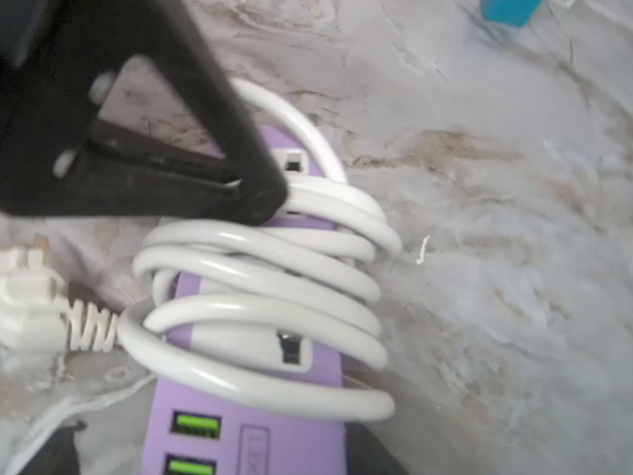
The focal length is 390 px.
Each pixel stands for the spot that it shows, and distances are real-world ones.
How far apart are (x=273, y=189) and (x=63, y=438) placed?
7.9cm

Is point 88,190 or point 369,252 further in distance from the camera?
point 369,252

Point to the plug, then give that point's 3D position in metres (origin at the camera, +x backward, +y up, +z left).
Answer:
[14, 299], at (-0.115, -0.020, 0.103)

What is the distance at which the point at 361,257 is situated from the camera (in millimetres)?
133

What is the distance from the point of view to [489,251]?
0.220 metres

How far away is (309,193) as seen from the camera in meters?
0.128

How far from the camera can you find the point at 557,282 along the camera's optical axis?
22.1cm

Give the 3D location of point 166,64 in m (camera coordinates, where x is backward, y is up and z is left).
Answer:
(-0.078, 0.035, 0.032)

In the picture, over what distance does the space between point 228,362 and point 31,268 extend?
3.27 inches

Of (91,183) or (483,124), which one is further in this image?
(483,124)

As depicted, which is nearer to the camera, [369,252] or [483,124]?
[369,252]

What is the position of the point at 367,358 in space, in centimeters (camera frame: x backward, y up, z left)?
(-11.5, -3.0, -1.2)

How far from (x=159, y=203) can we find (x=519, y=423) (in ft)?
0.523

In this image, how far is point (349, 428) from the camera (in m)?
0.098

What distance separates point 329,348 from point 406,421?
0.074 meters

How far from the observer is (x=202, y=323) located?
104 mm

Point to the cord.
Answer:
(264, 270)

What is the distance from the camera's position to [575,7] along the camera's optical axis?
369 millimetres

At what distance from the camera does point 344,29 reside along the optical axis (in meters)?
0.289
